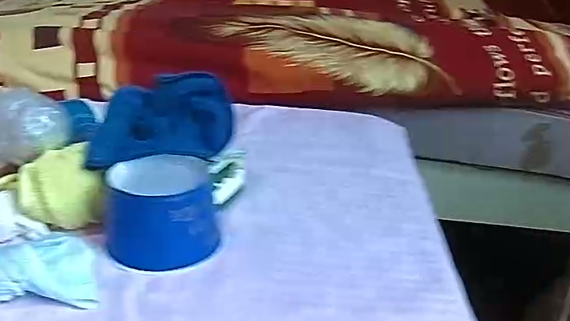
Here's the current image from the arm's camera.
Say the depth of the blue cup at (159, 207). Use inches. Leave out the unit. 11.4
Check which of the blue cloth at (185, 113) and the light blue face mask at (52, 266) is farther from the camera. blue cloth
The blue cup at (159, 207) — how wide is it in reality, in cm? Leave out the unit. 6.9
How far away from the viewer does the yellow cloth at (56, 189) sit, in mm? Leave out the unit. 326
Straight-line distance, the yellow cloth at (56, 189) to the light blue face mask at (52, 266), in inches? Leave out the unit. 2.9
